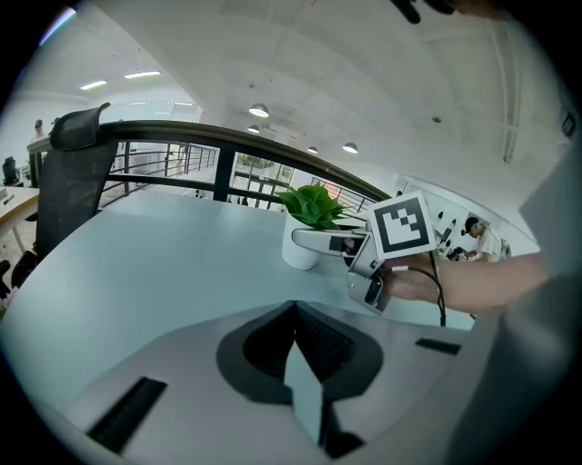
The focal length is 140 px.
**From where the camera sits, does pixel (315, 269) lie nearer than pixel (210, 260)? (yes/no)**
No.

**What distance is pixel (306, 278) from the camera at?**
Roughly 0.26 metres from the viewpoint.

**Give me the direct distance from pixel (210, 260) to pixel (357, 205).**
Best guess: 5.47 metres.

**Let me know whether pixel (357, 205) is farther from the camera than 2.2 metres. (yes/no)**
Yes.

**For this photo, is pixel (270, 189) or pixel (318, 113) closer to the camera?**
Pixel (318, 113) is closer.

